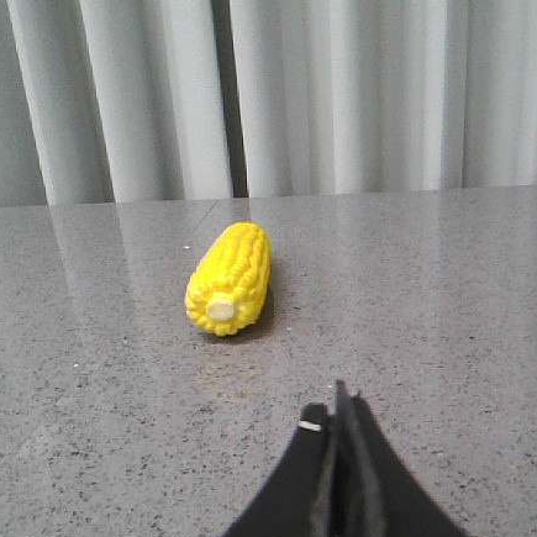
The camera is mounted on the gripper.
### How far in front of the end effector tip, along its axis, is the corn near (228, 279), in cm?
25.6 cm

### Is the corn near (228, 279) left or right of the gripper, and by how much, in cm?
Left 6.6 cm

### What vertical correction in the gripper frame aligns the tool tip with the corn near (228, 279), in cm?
Down 6.0 cm

